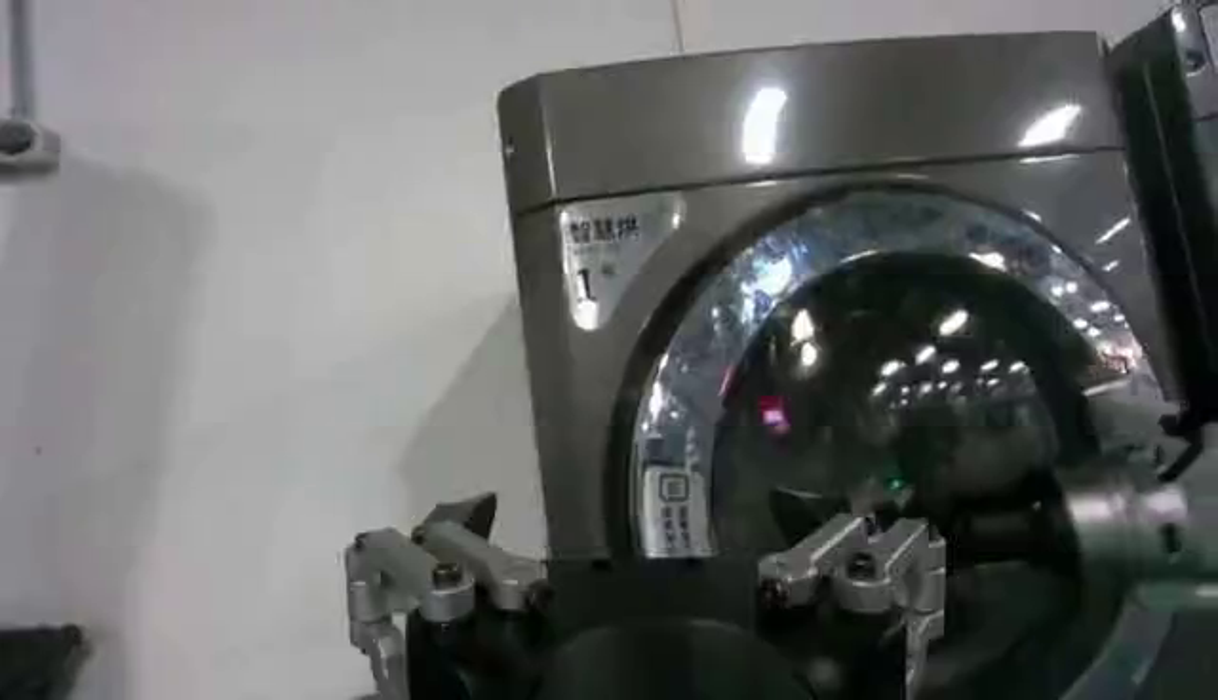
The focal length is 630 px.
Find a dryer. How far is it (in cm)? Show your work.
Position in the image: (840, 299)
Opposite edges: (525, 328), (1144, 256)
Size in pixels = sqrt((1144 - 525)^2 + (328 - 256)^2) = 623 px
True size ≈ 66.9 cm
Distance = focal length * true size / size in pixels = 630 * 66.9 / 623 = 67.7 cm
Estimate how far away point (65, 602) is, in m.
1.160
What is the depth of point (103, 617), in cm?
116.1
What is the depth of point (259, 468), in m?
1.222
